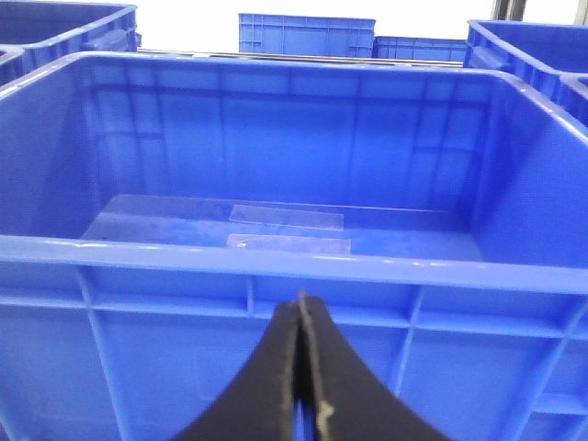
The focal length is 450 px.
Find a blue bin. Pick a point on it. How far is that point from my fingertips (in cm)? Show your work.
Where the fingertips would meet: pixel (302, 334), depth ≈ 11.7 cm
Blue bin: pixel (264, 34), depth ≈ 142.9 cm
Ahead = object depth − fingertip depth = 142.9 − 11.7 = 131.2 cm
Right of the fingertips ≈ -8.8 cm
Down from the fingertips ≈ -58.4 cm
Straight-line distance = √(ahead² + right² + down²) = √(131.2² + (-8.8)² + (-58.4)²) = 143.9 cm
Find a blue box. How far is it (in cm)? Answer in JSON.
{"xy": [399, 48], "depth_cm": 173.0}
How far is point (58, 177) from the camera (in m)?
0.408
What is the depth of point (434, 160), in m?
0.486
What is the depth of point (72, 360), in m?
0.216
